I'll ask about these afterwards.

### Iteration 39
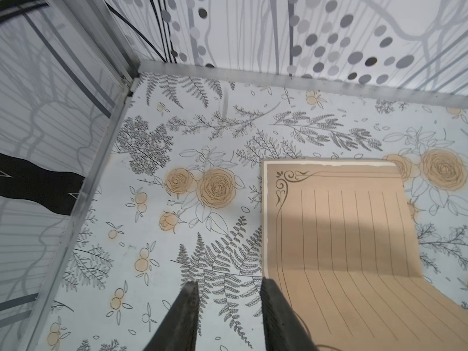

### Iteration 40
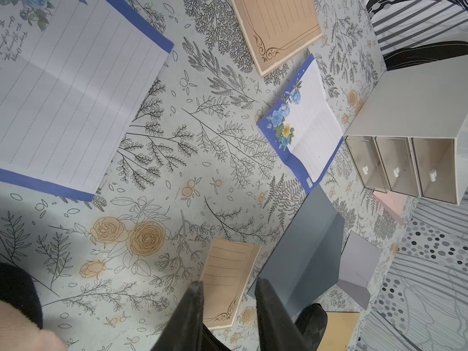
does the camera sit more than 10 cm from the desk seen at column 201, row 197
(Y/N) Y
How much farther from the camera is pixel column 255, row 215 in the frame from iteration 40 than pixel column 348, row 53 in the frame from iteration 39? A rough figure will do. 8 cm
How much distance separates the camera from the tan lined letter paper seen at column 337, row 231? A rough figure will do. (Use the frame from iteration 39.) 19 cm
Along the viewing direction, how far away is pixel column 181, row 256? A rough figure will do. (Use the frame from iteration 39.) 20 cm
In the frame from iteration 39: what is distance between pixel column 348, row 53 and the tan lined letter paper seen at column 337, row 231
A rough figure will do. 18 cm
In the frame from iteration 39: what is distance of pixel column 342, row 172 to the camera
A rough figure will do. 21 cm
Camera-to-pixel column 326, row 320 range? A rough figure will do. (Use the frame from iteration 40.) 41 cm
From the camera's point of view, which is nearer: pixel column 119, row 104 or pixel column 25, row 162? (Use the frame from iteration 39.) pixel column 25, row 162
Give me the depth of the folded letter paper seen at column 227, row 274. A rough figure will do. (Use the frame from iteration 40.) 29 cm
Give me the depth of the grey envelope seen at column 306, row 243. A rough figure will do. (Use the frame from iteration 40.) 38 cm
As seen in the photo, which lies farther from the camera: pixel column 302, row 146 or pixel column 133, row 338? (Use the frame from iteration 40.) pixel column 302, row 146
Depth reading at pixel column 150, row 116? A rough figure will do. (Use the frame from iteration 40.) 20 cm
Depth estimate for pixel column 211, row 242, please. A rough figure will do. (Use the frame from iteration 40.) 27 cm
